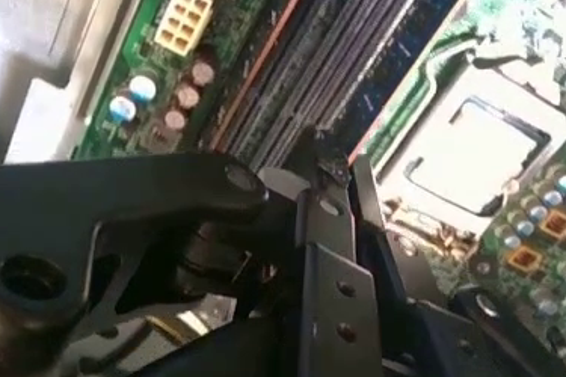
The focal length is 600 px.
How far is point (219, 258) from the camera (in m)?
0.108
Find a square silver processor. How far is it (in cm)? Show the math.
Location: (482, 142)
Opposite edges: (419, 212), (528, 91)
Span in pixels = √((528 - 419)² + (212 - 91)²) = 163 px
True span ≈ 5.5 cm
Depth = focal length × true span / span in pixels = 600 × 5.5 / 163 = 20.2 cm
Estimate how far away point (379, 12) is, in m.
0.175
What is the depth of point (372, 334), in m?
0.086
